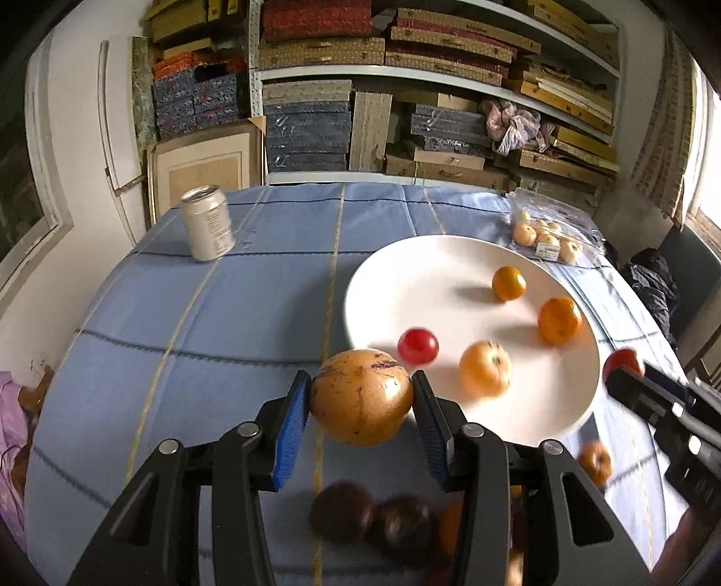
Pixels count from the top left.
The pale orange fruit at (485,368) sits 7.1 inches from the camera.
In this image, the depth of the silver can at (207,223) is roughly 11.5 inches.
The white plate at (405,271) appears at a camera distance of 11.6 inches.
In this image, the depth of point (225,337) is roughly 9.5 inches.
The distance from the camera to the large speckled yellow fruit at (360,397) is 3.9 inches.
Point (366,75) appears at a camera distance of 36.4 inches.
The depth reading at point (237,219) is 16.2 inches.
